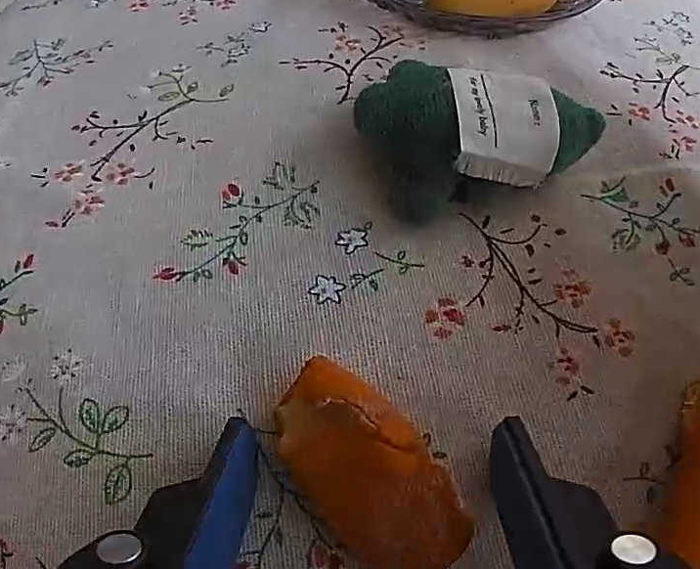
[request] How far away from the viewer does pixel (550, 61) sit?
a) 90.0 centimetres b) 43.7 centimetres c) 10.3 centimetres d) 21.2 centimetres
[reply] d
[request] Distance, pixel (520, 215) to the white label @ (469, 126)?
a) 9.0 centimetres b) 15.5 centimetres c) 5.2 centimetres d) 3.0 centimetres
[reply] d
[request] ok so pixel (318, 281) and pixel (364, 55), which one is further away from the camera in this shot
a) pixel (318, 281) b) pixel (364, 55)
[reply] b
